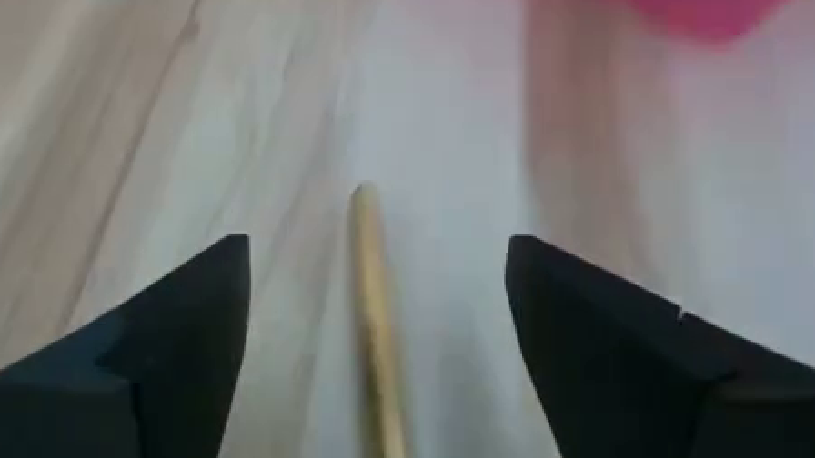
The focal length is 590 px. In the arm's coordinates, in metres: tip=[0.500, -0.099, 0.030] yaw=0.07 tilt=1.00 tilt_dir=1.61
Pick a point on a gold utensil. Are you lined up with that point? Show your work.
Gold utensil: pixel (375, 340)
Spot straight below the gripper: (367, 316)
Gap right in the picture ≈ 0.002 m
Gap up in the picture ≈ -0.005 m
Picture right, in the arm's axes = (cos(yaw), sin(yaw)) = (cos(0.07), sin(0.07)) = (0.998, 0.070)
Picture up, in the arm's axes = (-sin(yaw), cos(yaw)) = (-0.070, 0.998)
Move = gap right × picture right + gap up × picture up = 0.002 × (0.998, 0.070) + (-0.005) × (-0.070, 0.998) = (0.002, -0.005) m
New position = tip + move = (0.500, -0.099) + (0.002, -0.005) = (0.502, -0.104) m
Length of the move = √(0.002² + (-0.005)²) = 0.005 m
Lined up (within 0.02 m)? 0.005 < 0.02, so yes
